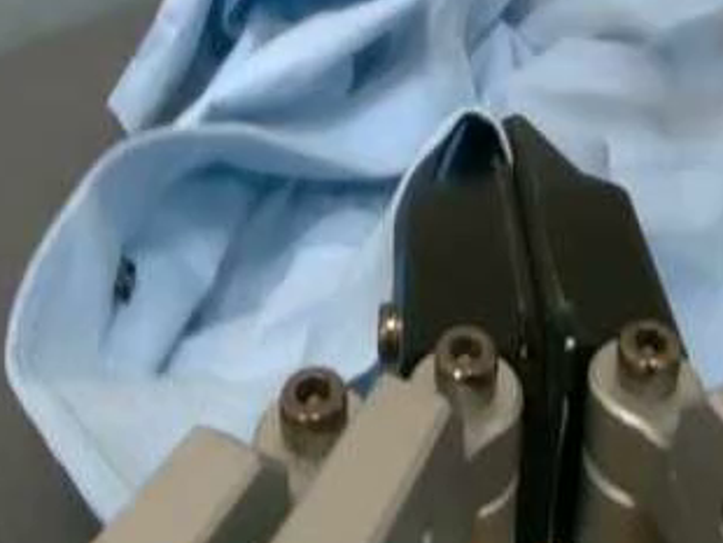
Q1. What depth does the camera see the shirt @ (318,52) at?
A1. Roughly 31.8 cm from the viewpoint.

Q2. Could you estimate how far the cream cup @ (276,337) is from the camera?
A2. I'd need a view that shows the cream cup, and this one doesn't.

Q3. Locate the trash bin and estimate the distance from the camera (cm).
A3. I can't spot any trash bin.

